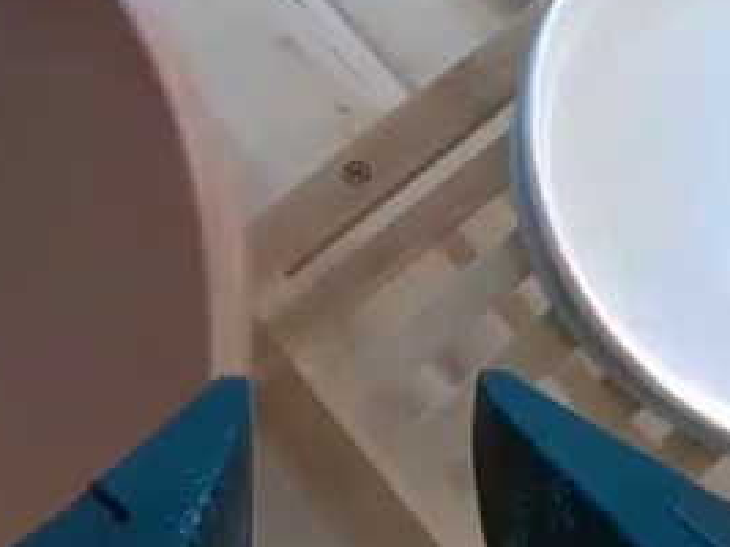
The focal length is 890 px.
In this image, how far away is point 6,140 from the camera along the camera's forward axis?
19.3 centimetres

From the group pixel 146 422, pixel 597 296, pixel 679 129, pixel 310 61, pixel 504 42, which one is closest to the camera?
pixel 146 422

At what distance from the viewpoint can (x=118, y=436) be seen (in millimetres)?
182

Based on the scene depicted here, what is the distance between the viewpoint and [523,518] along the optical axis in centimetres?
9.0

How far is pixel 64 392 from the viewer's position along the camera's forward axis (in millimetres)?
190

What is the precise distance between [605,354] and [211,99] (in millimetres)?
286

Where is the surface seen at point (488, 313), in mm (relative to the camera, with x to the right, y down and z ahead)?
(38, 13, 287)

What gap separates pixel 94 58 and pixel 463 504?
0.172 metres

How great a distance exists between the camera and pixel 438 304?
28.6cm

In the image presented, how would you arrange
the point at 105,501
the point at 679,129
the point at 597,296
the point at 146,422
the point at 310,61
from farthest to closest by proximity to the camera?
the point at 310,61 → the point at 679,129 → the point at 597,296 → the point at 146,422 → the point at 105,501

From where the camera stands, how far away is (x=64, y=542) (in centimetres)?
6.3

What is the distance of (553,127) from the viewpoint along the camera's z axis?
266 mm

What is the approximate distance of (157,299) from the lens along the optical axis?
0.173 meters

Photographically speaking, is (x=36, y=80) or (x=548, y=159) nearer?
(x=36, y=80)

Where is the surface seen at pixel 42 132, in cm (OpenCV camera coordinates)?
(-7.0, -3.1, 18.7)

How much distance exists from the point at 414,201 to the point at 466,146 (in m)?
0.026

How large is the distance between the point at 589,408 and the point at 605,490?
215 mm

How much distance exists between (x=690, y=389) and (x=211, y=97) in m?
0.304

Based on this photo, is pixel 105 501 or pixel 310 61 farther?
pixel 310 61

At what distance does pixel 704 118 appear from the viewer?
0.286 metres

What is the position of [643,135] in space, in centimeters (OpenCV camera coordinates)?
(8.4, -4.2, 27.8)

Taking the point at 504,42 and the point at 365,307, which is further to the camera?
the point at 504,42

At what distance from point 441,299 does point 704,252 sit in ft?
0.260
